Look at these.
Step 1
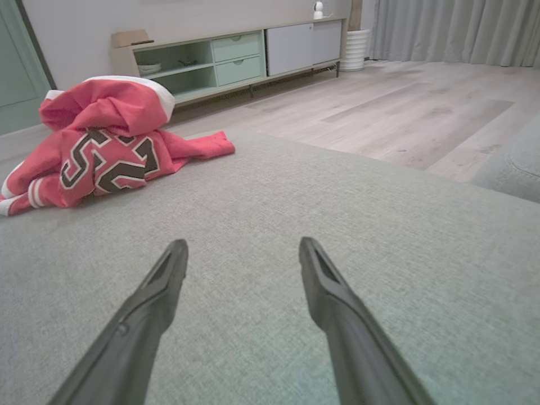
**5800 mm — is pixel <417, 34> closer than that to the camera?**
yep

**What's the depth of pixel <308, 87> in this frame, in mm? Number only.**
2557

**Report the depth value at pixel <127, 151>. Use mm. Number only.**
277

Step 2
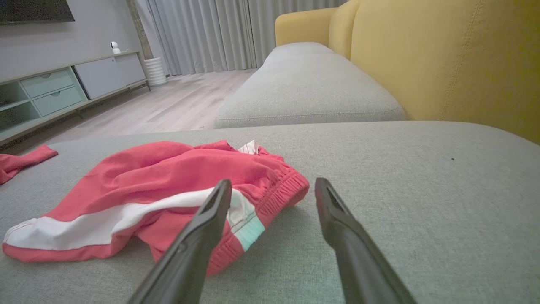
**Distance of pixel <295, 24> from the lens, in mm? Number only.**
2358

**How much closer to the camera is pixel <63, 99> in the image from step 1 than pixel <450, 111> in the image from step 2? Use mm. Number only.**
207

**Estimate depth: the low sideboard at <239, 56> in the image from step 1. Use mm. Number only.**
2028

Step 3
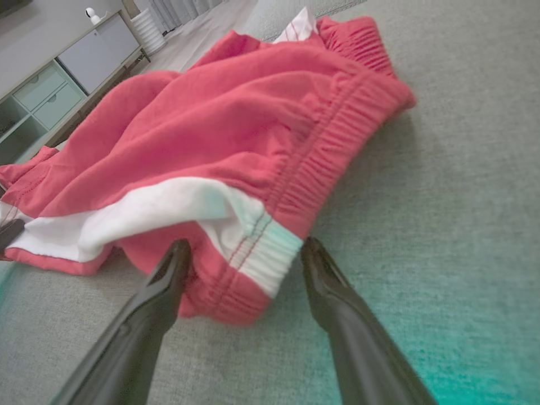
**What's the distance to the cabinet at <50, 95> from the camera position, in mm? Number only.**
1811

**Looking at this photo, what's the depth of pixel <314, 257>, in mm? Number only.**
95

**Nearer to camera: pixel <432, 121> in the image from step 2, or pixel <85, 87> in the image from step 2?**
pixel <432, 121> in the image from step 2

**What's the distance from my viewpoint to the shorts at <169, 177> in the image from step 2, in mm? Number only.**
177

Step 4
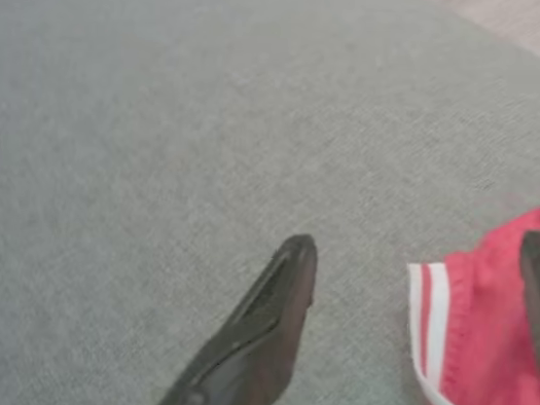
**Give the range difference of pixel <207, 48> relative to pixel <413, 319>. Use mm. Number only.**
140

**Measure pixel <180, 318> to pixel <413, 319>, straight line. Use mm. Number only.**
77

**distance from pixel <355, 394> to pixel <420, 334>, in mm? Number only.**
27

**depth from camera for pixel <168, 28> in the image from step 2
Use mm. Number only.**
3246

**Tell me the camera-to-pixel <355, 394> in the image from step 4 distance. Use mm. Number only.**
150

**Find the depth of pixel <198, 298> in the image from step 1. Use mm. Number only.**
158

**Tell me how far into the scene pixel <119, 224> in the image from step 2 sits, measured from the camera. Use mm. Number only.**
159

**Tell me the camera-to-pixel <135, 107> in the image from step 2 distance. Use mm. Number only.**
2100

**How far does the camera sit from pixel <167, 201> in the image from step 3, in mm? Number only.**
98

